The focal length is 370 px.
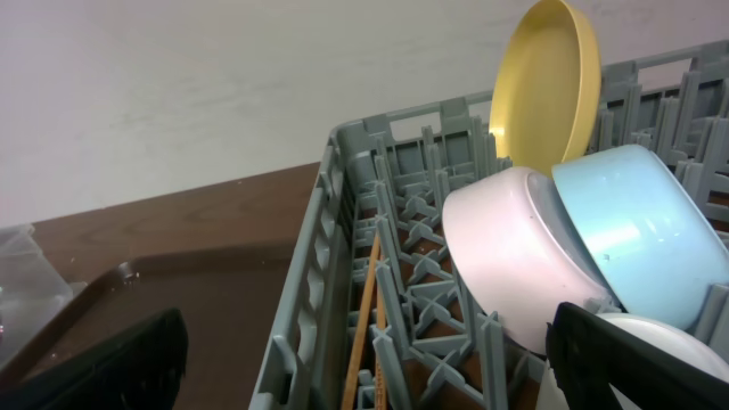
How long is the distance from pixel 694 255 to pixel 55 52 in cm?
75.3

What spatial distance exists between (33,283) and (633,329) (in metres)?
0.53

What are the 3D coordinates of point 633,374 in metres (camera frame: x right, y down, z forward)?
(0.047, 0.029, 0.063)

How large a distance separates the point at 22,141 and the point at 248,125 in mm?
389

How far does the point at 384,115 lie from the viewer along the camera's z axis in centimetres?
44.1

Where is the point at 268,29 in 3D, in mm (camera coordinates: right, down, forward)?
(-130, -245, 517)

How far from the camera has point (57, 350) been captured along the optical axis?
369 mm

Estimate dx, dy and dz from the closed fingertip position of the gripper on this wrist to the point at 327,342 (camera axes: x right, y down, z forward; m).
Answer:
(-0.022, 0.058, 0.152)

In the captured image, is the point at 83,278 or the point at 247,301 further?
the point at 83,278

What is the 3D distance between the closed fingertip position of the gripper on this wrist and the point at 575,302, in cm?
14.0

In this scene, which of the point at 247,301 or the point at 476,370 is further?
the point at 247,301

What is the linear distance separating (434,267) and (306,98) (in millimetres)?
358

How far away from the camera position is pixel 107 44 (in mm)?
532

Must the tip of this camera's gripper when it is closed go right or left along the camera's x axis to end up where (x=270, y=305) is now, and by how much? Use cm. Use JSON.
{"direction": "left", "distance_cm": 8.5}

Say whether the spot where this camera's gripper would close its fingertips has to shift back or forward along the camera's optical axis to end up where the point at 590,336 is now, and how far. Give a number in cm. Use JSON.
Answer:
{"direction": "back", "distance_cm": 1.9}

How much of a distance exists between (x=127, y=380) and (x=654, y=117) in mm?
503

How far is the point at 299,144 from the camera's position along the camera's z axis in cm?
60.6

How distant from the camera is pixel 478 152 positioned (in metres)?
0.42

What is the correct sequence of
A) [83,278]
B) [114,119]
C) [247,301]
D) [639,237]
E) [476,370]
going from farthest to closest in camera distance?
[114,119], [83,278], [247,301], [476,370], [639,237]

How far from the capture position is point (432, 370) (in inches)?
9.86

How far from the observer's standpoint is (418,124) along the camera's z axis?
0.44 meters

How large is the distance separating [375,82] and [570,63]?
304 mm

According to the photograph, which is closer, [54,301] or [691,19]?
[54,301]

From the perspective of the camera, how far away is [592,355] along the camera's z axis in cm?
7.3

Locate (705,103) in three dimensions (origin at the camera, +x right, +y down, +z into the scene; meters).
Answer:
(0.353, -0.103, 0.375)

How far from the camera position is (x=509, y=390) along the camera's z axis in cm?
22.5

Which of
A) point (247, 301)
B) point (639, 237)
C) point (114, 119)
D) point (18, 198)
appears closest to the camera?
point (639, 237)
